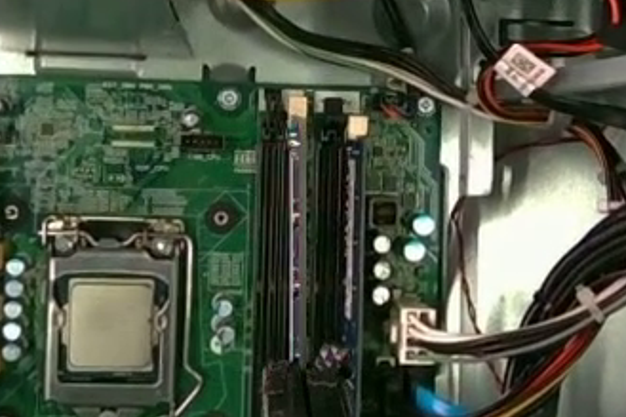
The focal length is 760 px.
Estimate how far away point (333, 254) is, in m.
0.268
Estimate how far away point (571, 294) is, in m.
0.230
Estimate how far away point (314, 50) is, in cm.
27.6
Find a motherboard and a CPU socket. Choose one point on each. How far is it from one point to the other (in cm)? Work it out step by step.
Motherboard: at (39, 275), depth ≈ 27.0 cm
CPU socket: at (115, 269), depth ≈ 26.7 cm
Offset across the image ≈ 2.8 cm
Depth offset = 27.0 − 26.7 = 0.3 cm
Distance = √(offset across the image² + depth offset²) = √(2.8² + 0.3²) = 2.8 cm
